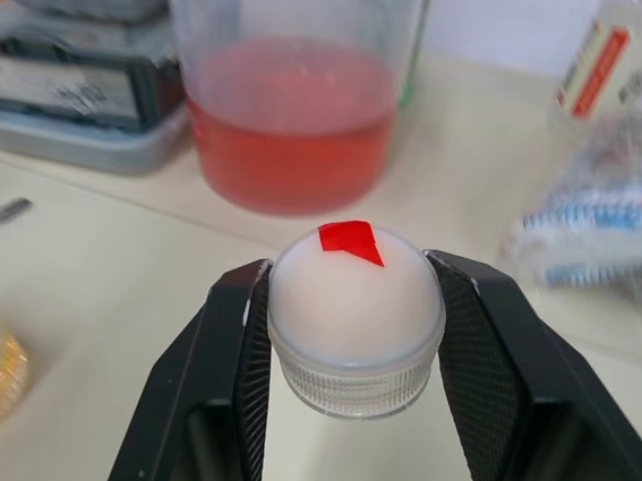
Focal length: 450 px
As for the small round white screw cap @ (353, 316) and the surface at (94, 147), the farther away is the surface at (94, 147).
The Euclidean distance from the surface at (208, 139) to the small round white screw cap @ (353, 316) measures 26 cm.
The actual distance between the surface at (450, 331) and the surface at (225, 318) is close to 4 cm.
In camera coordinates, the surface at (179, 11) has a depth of 27 cm.
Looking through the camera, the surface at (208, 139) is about 31 cm away.
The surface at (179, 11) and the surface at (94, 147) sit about 13 cm from each other.
